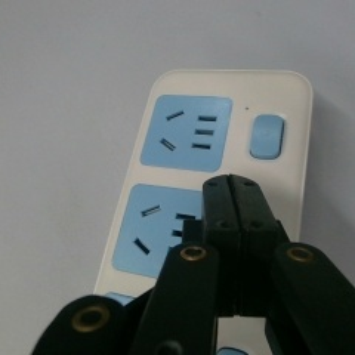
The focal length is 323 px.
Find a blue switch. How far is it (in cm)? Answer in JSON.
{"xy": [267, 136], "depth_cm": 12.3}
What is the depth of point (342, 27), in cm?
16.7
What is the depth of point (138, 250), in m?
0.120
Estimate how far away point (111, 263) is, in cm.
12.0
